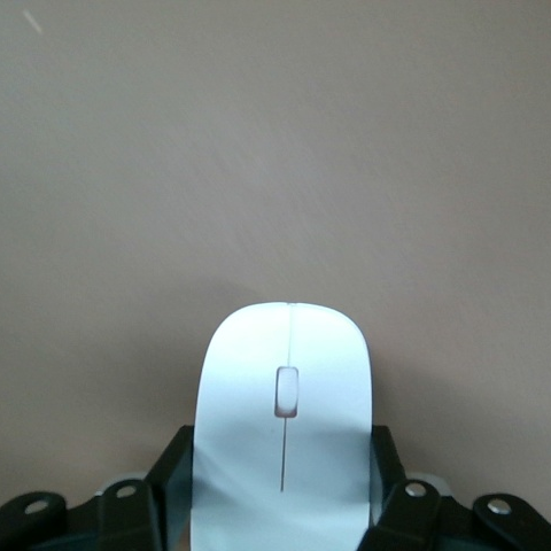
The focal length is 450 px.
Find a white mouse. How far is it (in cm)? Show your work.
Location: (282, 412)
Edges: (195, 425), (370, 430)
Size in the image = √((370 - 195)² + (430 - 425)²) = 175 px
Real size ≈ 5.6 cm
Depth = focal length × real size / size in the image = 450 × 5.6 / 175 = 14.4 cm
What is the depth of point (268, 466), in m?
0.14
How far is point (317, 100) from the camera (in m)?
0.20
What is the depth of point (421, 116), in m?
0.20
